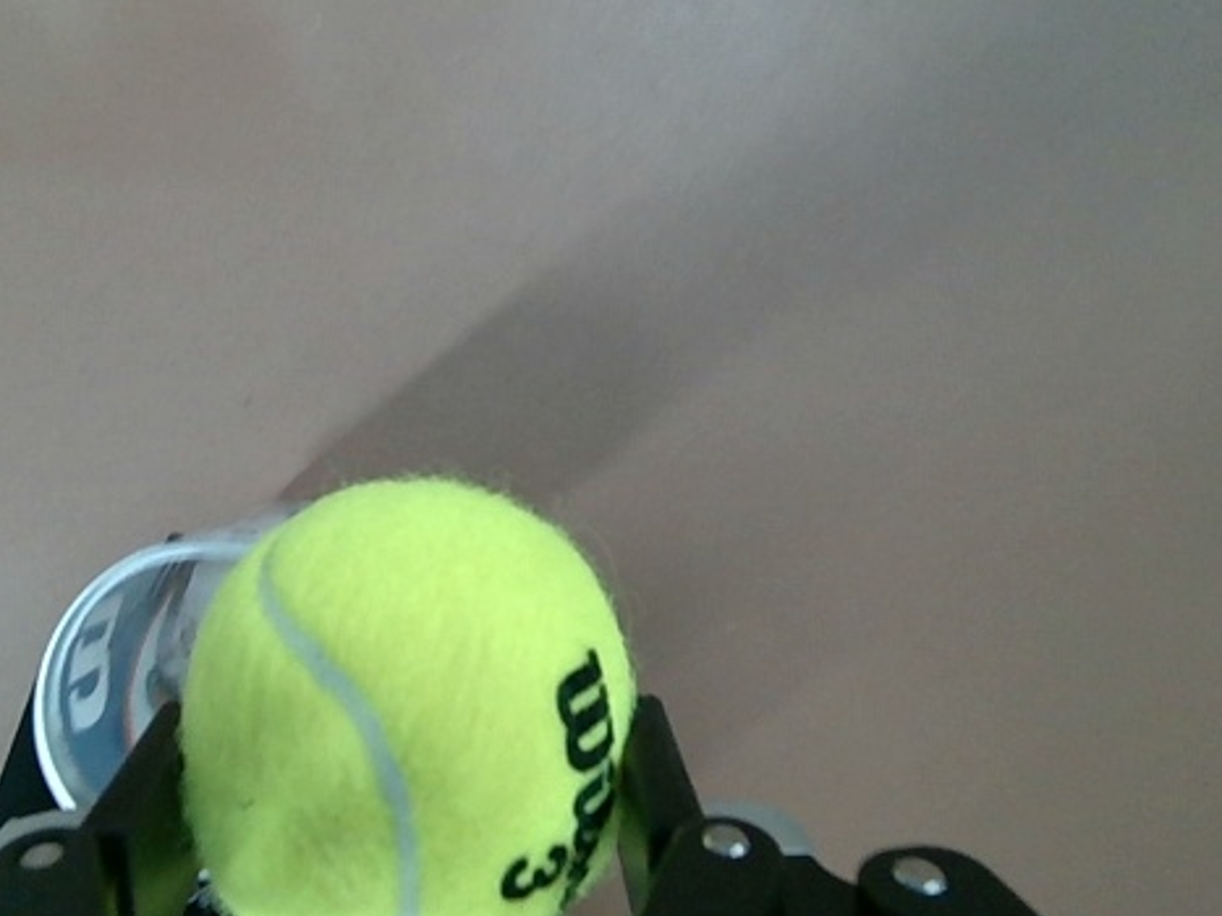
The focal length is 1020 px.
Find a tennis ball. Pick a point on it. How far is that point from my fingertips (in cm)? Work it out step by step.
Where the fingertips would meet: at (410, 739), depth ≈ 16.4 cm
Tennis ball: at (409, 681), depth ≈ 11.8 cm
Ahead = object depth - fingertip depth = 11.8 - 16.4 = -4.6 cm
Right of the fingertips ≈ 0.3 cm
Down from the fingertips ≈ -2.3 cm
Straight-line distance = sqrt(ahead^2 + right^2 + down^2) = sqrt((-4.6)^2 + 0.3^2 + (-2.3)^2) = 5.2 cm
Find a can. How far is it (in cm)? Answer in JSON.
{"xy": [113, 666], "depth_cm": 26.9}
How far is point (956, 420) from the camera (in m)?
0.44
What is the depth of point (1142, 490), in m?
0.45
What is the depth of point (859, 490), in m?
0.44
